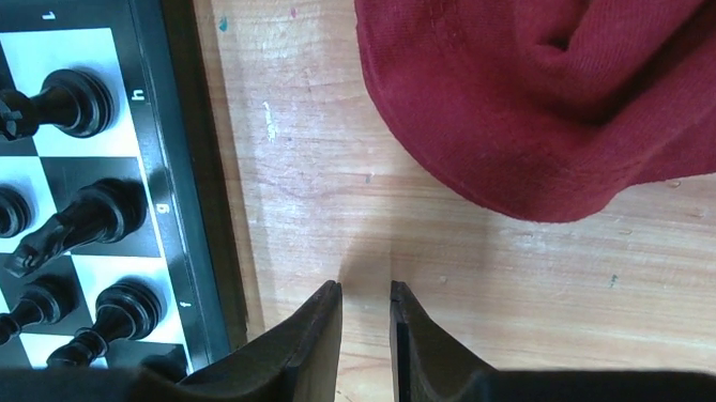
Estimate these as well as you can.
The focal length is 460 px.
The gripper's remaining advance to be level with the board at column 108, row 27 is 31 millimeters.
